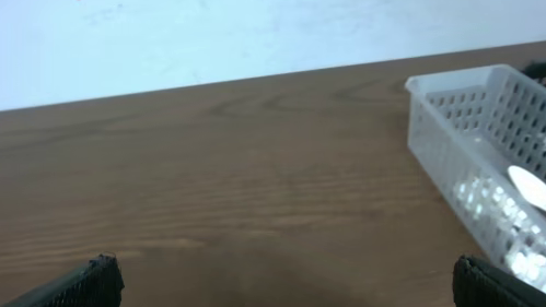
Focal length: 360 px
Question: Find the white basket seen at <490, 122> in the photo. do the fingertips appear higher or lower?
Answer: Lower.

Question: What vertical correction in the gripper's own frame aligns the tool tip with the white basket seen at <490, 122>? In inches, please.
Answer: Down by 4 in.

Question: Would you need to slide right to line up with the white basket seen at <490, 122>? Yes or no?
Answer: Yes.

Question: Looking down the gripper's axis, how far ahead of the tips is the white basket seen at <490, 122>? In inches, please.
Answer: 13 in.

